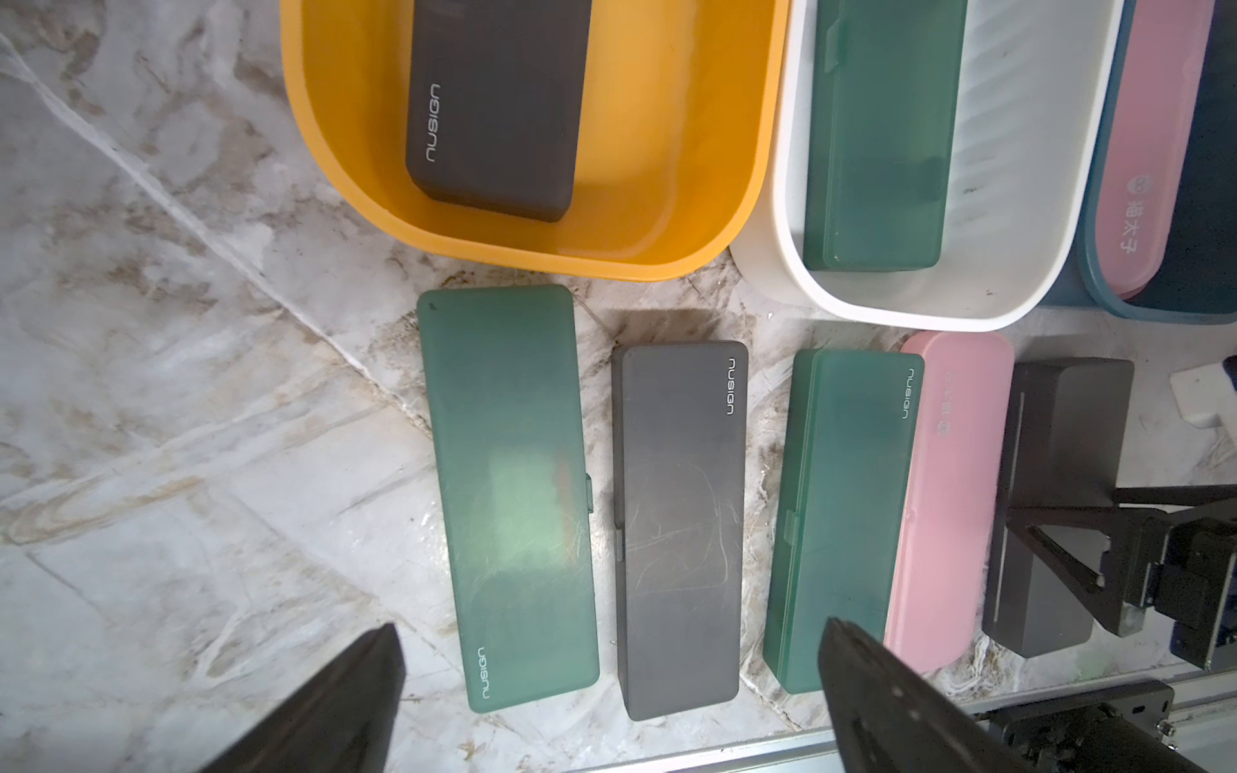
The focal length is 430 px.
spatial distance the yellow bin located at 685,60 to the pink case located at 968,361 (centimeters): 22.9
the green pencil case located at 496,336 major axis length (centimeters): 19.1
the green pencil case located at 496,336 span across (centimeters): 6.8
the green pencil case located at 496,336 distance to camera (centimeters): 19.3
